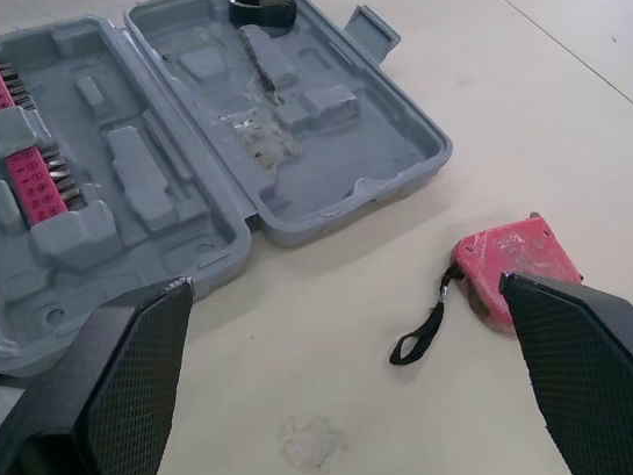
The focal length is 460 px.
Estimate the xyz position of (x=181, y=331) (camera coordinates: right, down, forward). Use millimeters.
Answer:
(-28, 19, 94)

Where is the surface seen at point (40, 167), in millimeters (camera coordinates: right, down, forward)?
(-135, -34, 221)

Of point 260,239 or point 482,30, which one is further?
point 482,30

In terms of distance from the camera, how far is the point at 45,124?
0.251m

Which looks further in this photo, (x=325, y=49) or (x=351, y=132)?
(x=325, y=49)

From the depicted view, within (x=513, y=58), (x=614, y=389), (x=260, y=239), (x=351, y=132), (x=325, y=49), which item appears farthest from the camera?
(x=513, y=58)

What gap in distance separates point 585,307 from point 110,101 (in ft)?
0.863

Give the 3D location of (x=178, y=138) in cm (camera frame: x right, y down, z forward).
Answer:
(-7.1, -5.1, 23.7)

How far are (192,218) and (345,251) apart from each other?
3.07 inches

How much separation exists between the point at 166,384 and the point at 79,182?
0.185 meters

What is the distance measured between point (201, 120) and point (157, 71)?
4.6 centimetres

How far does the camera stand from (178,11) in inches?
12.07

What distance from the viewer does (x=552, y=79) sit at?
0.338m

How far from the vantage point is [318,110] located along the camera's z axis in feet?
0.866

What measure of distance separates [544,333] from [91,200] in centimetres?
20.7

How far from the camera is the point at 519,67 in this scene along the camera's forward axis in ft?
1.116

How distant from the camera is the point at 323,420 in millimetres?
195

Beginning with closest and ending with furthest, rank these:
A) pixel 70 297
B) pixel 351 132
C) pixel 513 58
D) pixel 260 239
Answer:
pixel 70 297 → pixel 260 239 → pixel 351 132 → pixel 513 58

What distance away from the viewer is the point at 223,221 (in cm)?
21.5

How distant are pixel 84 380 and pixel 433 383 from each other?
0.582 feet

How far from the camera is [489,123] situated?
0.992ft

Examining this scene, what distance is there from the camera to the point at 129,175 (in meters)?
0.225
